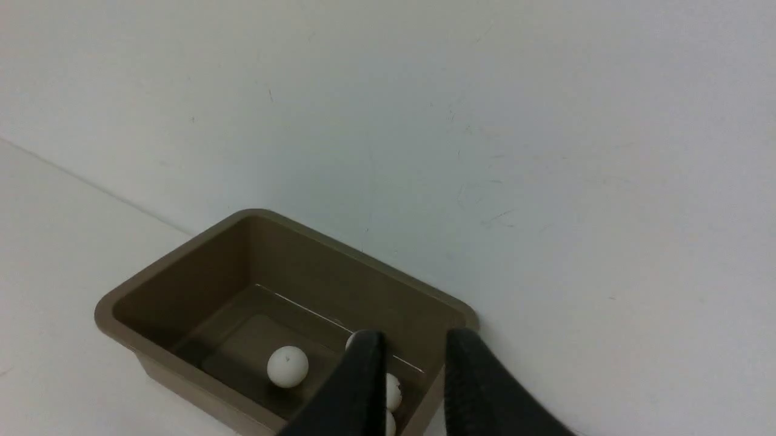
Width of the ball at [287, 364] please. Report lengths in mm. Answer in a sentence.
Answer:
The ball at [287, 364] has a width of 42 millimetres.
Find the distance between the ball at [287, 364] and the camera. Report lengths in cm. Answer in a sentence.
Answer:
In this image, the depth of the ball at [287, 364] is roughly 54.6 centimetres.
